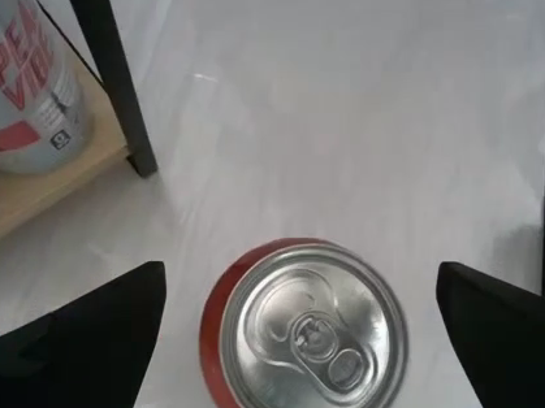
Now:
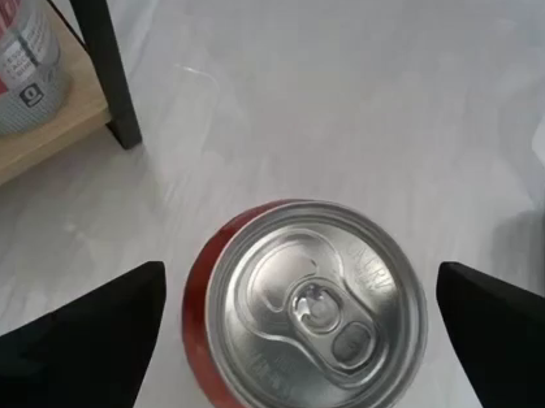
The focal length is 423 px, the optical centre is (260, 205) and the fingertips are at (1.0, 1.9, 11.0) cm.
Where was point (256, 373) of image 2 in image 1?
[264, 394]
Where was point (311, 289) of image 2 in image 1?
[309, 321]
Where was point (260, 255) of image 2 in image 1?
[266, 291]
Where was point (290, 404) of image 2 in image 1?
out of view
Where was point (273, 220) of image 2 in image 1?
[278, 260]
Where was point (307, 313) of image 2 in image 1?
[306, 342]
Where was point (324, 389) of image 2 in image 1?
[322, 407]
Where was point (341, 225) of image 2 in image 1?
[338, 264]
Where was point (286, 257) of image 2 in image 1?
[289, 293]
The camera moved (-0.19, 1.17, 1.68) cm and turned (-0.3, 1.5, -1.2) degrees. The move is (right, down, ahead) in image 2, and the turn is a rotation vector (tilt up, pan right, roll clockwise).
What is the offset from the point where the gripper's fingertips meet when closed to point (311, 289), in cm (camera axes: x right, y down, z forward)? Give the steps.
Same point in image 1: (309, 321)
Lens distortion: small
Without the rotation = (309, 321) rotated by (0.3, -1.5, 1.2) degrees = (295, 319)
Disparity in y = 319 - 289 = 30 px
Pixels from centre = 319 - 205 = 114 px
Depth = (focal length * move down - pixels from centre * move ahead) / disparity = (423 * 1.17 - 114 * 1.68) / 30 = (494.91 - 191.52) / 30 = 303.39 / 30 = 10.1 cm
Right of the camera = (x - centre x) * depth / focal length = (311 - 260) * 10.1 / 423 = 1.2 cm
Down from the camera = (y - centre y) * depth / focal length = (289 - 205) * 10.1 / 423 = 2.0 cm
Offset = (right, down, depth) - fingertips = (1.2, 2.0, 10.1) - (1.0, 1.9, 11.0) = (0.2, 0.1, -0.9) cm
Is that point where the fingertips would close? yes
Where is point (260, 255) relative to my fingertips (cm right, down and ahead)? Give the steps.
Same point in image 1: (266, 291)
Lens distortion: small
Without the rotation = (266, 291) rotated by (0.3, -1.5, 1.2) degrees = (253, 289)
Disparity in y = 289 - 255 = 34 px
Pixels from centre = 289 - 205 = 84 px
Depth = (focal length * move down - pixels from centre * move ahead) / disparity = (423 * 1.17 - 84 * 1.68) / 34 = (494.91 - 141.12) / 34 = 353.79 / 34 = 10.4 cm
Right of the camera = (x - centre x) * depth / focal length = (260 - 260) * 10.4 / 423 = 0.0 cm
Down from the camera = (y - centre y) * depth / focal length = (255 - 205) * 10.4 / 423 = 1.2 cm
Offset = (right, down, depth) - fingertips = (0.0, 1.2, 10.4) - (1.0, 1.9, 11.0) = (-1.0, -0.7, -0.6) cm
Is that point where the fingertips would close? yes
